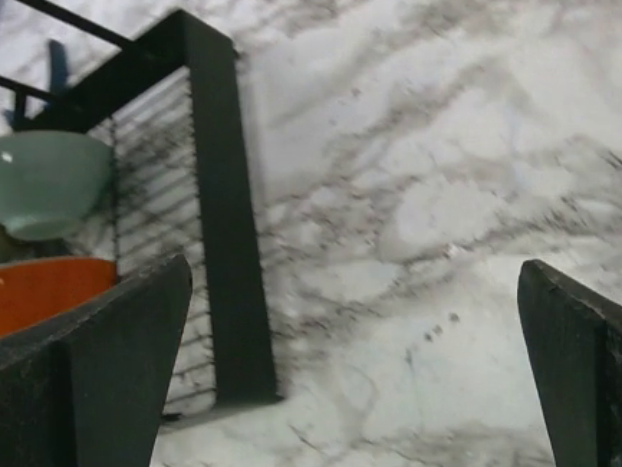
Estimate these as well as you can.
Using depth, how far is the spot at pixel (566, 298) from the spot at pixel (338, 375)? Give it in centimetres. 25.3 centimetres
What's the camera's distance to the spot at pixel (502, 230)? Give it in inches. 11.7 inches
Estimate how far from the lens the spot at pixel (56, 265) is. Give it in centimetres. 43.4 centimetres
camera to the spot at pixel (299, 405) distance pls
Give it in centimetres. 36.3 centimetres
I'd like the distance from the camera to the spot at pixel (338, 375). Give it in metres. 0.348 metres
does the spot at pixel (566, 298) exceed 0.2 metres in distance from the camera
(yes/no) No
